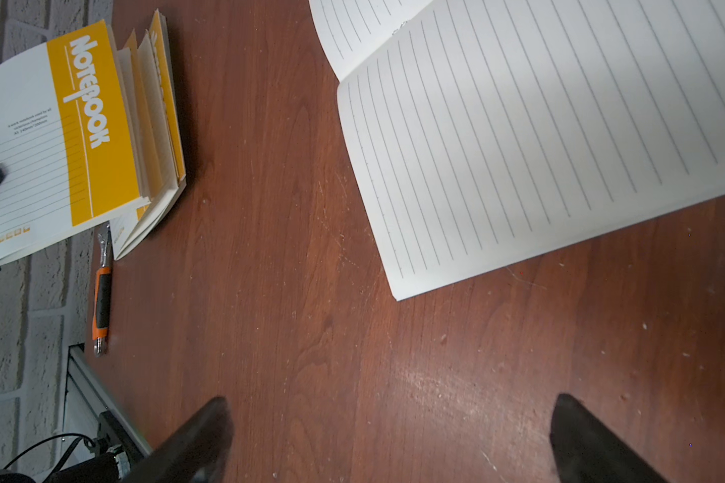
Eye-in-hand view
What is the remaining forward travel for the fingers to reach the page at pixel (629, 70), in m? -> 0.080 m more.
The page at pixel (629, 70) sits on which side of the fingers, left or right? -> Should be right.
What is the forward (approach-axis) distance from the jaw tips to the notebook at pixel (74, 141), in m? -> It's 0.250 m.
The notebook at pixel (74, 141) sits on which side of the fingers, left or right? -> The notebook at pixel (74, 141)? left.
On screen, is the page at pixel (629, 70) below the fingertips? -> No.
